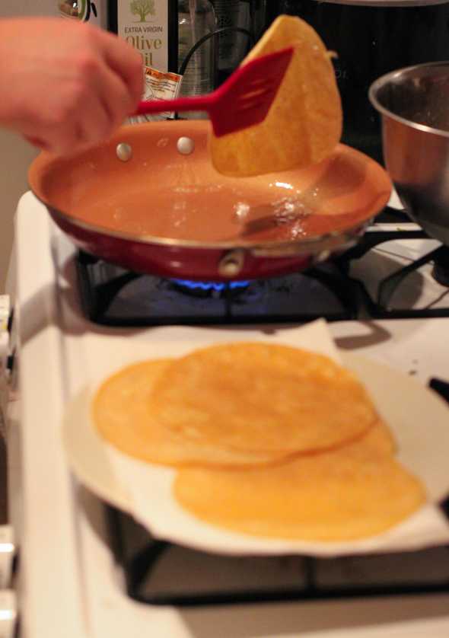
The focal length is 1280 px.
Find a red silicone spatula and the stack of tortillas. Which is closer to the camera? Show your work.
Red silicone spatula: pixel (234, 94), depth ≈ 99.2 cm
Stack of tortillas: pixel (262, 440), depth ≈ 77.2 cm
Depths: 77.2 < 99.2
Answer: stack of tortillas
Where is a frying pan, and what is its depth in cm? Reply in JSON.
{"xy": [205, 205], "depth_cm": 107.8}
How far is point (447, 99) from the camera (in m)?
1.147
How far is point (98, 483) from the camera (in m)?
0.746
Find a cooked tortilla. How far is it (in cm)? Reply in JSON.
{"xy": [308, 493], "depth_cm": 74.3}
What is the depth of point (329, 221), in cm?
105.7
